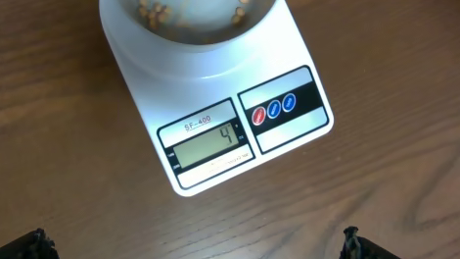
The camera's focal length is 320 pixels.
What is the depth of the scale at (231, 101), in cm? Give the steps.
Physical span ≈ 15.1 cm
Opposite edges: (129, 90), (292, 18)
Apparent span = sqrt((292 - 129)^2 + (90 - 18)^2) = 178 px
Distance = focal length * physical span / apparent span = 320 * 15.1 / 178 = 27.1 cm
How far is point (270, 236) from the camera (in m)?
0.280
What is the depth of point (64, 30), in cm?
27.7
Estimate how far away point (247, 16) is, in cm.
24.2
